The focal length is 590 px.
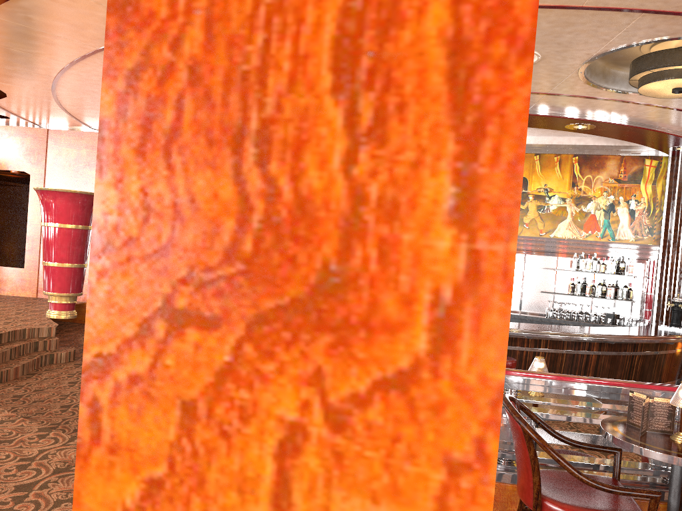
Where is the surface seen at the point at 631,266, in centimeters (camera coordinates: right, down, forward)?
(436, 4, 887)

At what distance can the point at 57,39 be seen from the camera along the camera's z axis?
5738mm

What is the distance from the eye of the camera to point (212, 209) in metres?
0.47

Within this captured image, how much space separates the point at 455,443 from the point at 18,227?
19673 millimetres

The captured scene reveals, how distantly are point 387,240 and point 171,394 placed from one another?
0.70 ft

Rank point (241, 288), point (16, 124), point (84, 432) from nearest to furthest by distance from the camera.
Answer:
point (241, 288), point (84, 432), point (16, 124)

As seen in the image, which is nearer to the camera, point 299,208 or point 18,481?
point 299,208

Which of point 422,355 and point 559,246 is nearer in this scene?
point 422,355

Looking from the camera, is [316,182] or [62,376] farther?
[62,376]

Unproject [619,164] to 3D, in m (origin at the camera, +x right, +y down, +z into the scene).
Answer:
(4.23, -1.52, 8.99)

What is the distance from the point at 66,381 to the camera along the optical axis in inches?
270

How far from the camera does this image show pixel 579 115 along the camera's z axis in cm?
694

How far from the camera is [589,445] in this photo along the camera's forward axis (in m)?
2.83

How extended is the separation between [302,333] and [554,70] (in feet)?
18.6

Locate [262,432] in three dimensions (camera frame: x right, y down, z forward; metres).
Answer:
(-0.06, 0.13, 0.46)

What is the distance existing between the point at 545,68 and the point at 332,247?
559 cm

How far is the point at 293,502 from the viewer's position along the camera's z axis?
1.50 ft

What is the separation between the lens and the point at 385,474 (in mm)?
441

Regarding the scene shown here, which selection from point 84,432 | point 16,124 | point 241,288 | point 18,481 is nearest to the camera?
point 241,288

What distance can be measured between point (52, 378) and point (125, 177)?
7.37 m

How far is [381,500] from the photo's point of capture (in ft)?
1.45

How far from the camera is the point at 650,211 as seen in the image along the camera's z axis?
348 inches

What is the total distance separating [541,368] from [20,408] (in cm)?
488
